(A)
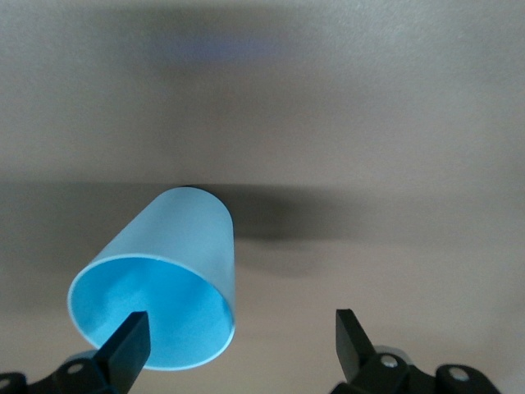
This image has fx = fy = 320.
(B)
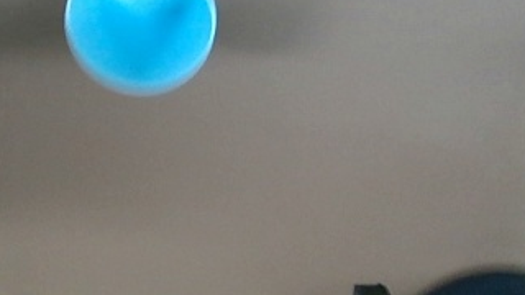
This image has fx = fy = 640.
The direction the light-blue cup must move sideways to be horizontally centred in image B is right.
